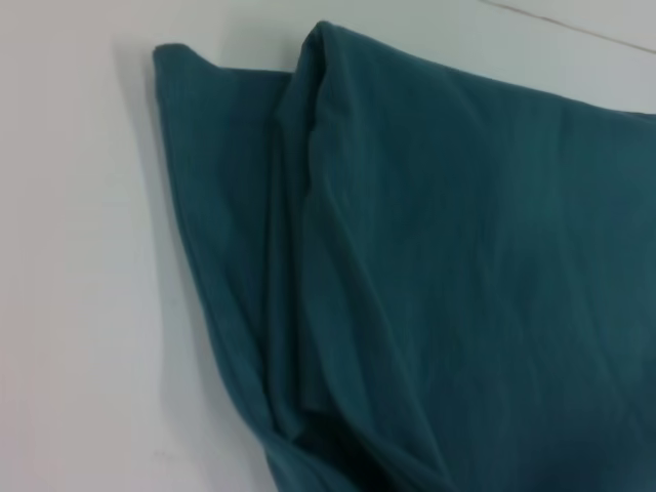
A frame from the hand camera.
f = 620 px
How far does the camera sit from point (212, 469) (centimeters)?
19.6cm
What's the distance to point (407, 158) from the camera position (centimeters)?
26.2cm
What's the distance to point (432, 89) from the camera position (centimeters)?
27.7cm
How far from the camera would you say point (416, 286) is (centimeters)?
24.7cm
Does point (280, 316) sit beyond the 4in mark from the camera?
Yes
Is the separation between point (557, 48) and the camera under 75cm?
Yes
